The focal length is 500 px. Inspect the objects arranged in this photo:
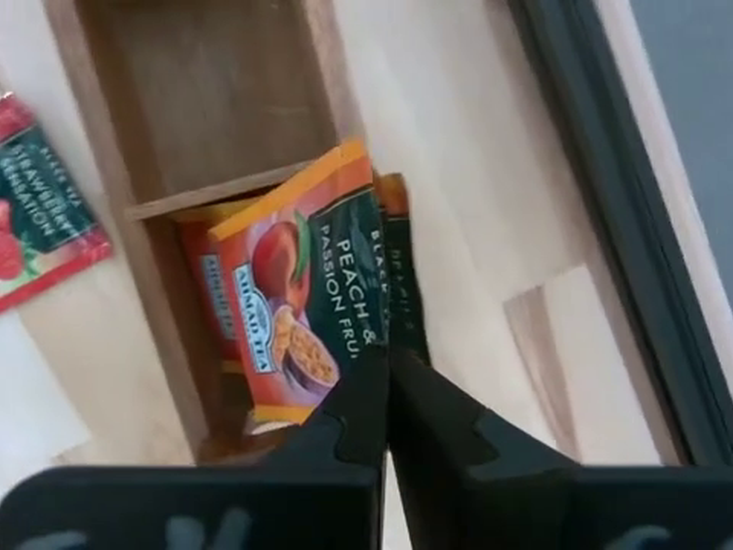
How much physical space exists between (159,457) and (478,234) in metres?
0.160

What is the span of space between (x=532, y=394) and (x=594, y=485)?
195 millimetres

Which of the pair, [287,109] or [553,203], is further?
[553,203]

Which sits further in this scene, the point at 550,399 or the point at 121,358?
the point at 550,399

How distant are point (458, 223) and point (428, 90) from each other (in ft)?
0.175

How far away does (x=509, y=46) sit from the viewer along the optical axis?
19.8 cm

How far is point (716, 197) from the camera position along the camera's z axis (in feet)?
3.704

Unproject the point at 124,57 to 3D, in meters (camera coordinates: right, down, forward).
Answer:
(-0.088, -0.079, 0.176)

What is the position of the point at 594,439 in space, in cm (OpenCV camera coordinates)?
(10.2, 7.3, 22.6)

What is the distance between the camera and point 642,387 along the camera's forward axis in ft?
0.742

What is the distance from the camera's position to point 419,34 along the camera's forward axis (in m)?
0.192

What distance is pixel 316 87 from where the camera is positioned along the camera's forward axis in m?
0.186

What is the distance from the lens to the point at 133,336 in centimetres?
19.1

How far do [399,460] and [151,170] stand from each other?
144 mm

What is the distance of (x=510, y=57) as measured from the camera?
0.199 meters

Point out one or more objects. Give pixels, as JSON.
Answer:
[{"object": "dark green band", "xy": [358, 330]}, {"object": "orange tea sachet", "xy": [297, 275]}]

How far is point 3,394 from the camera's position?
18.7cm
